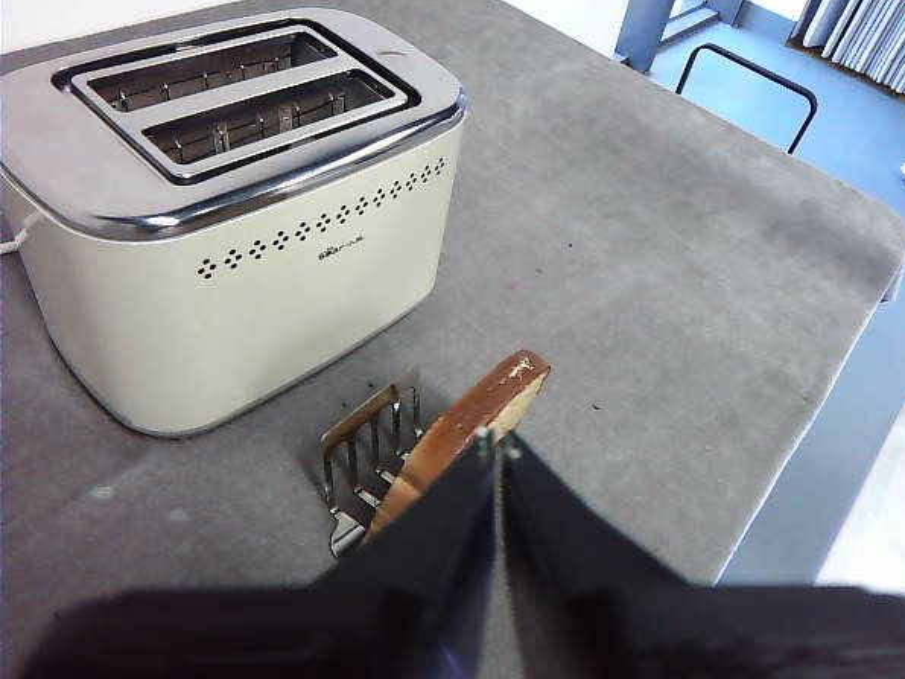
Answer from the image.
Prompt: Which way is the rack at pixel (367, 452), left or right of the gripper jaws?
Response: The lateral correction needed for the rack at pixel (367, 452) is to the left.

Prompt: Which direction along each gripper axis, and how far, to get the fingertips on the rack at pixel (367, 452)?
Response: The hand-frame displacement from the fingertips to the rack at pixel (367, 452) is 8.5cm to the left, 16.9cm down and 27.3cm forward.

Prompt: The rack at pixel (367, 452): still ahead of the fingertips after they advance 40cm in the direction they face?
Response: nope

